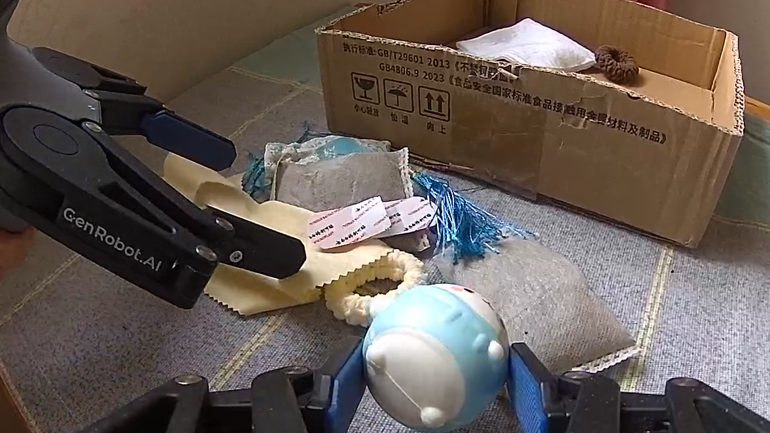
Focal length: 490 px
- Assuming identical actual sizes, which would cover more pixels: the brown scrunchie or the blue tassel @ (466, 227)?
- the blue tassel
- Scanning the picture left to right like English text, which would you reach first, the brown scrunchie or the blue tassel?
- the blue tassel
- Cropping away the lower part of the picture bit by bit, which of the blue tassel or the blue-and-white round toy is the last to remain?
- the blue tassel
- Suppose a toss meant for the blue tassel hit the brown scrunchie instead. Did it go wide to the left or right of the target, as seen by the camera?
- right
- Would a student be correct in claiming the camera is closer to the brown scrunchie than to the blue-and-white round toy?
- no
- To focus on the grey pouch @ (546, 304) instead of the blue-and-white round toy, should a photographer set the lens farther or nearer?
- farther
